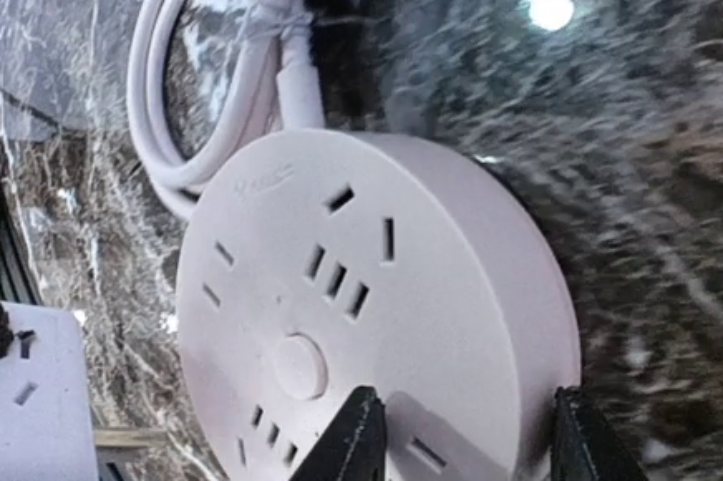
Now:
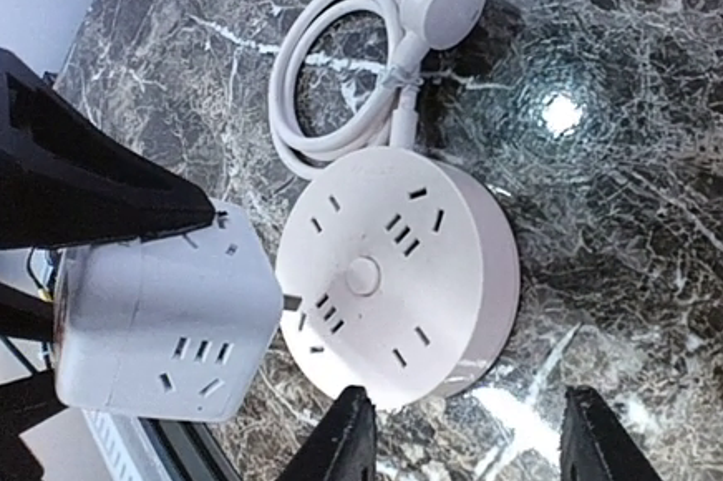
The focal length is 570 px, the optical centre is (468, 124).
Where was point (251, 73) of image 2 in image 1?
[107, 21]
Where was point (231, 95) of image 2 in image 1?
[92, 50]
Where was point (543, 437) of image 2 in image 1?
out of view
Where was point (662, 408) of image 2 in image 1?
out of view
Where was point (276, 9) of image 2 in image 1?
out of view
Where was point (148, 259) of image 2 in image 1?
out of view
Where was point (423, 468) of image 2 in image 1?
out of view
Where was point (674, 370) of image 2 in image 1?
out of view
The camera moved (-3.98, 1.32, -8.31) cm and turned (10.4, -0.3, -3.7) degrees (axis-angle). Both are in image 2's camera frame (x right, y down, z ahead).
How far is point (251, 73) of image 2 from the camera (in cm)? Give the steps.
In image 1: (107, 21)
Lens distortion: too large to triangulate
Estimated depth ≈ 32.2 cm
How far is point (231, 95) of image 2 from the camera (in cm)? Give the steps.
In image 1: (92, 50)
Lens distortion: too large to triangulate
Estimated depth ≈ 32.7 cm
